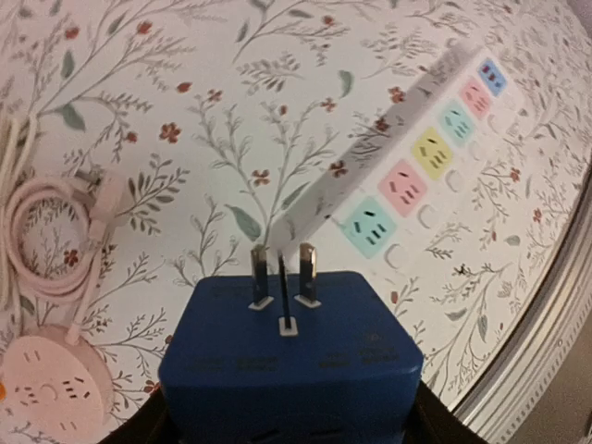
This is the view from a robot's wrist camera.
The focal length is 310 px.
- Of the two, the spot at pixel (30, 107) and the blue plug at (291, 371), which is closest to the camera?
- The blue plug at (291, 371)
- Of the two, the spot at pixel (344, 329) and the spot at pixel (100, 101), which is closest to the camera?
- The spot at pixel (344, 329)
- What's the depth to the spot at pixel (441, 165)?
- Approximately 9.2 inches
